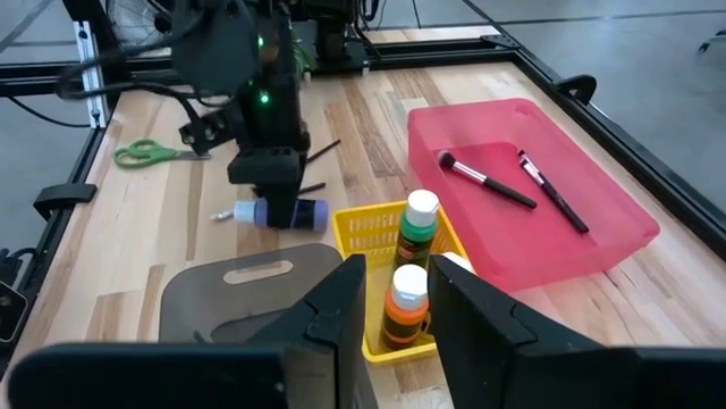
In the plane at right angles to the fingers, the tool must move to align with the white cap at [410, 290] by 2.2 cm to the right and 9.2 cm down.
The left/right gap between the gripper fingers and the red tray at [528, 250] measures 17.6 cm to the right.
The remaining forward travel before the fingers are even with the white cap at [410, 290] is 12.8 cm.
The fingertips would draw level with the bottle at [416, 231] after a forward move of 20.6 cm.
With respect to the gripper tips, the lateral displacement of the bottle at [416, 231] is 3.6 cm to the right.
